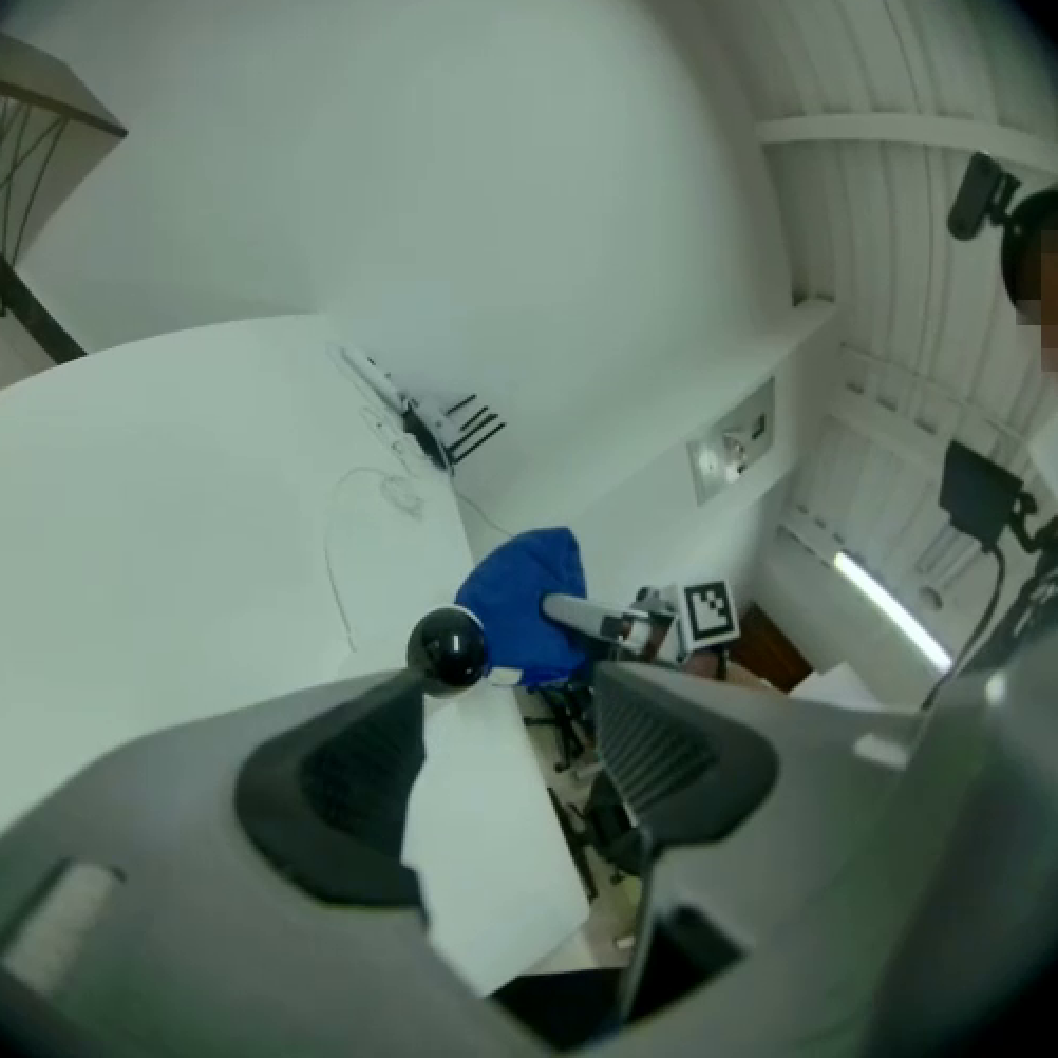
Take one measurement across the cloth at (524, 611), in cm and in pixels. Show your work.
Real span ~ 13.8 cm
Endpoints: (511, 538), (539, 686)
Span in pixels = sqrt((539 - 511)**2 + (686 - 538)**2) = 151 px
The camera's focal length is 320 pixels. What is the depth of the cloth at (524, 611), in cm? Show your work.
Depth = focal length * real span / span in pixels = 320 * 13.8 / 151 = 29.2 cm
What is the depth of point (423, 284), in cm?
79.3
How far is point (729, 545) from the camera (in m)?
2.21
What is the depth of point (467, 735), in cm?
27.8
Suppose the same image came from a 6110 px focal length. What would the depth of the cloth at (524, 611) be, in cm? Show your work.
Depth = focal length * real span / span in pixels = 6110 * 13.8 / 151 = 558.4 cm
